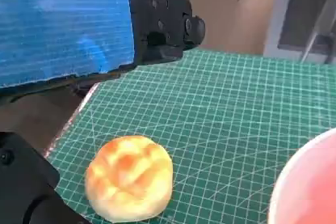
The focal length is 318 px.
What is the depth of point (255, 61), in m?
0.421
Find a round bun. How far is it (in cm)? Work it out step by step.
Location: (130, 178)
Endpoints: (84, 181), (171, 176)
Span in the image = √((171 - 84)² + (181 - 176)²) = 87 px
Real span ≈ 7.5 cm
Depth = focal length × real span / span in the image = 318 × 7.5 / 87 = 27.4 cm
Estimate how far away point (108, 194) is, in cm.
25.5
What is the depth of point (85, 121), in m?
0.370
